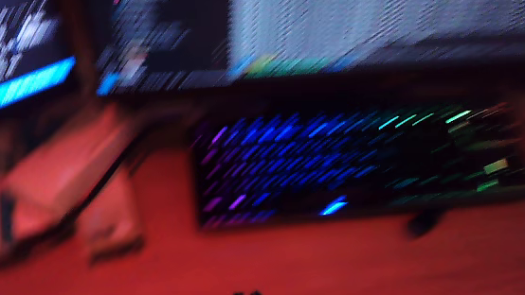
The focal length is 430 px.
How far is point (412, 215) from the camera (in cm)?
47.4
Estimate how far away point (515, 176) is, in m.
0.474
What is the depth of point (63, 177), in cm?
45.8
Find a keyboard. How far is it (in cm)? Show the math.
Location: (285, 164)
Opposite edges: (196, 173), (520, 145)
Size in pixels = √((520 − 196)² + (173 − 145)²) = 325 px
Physical size ≈ 37.1 cm
Distance from the camera = focal length × physical size / size in pixels = 430 × 37.1 / 325 = 49.1 cm
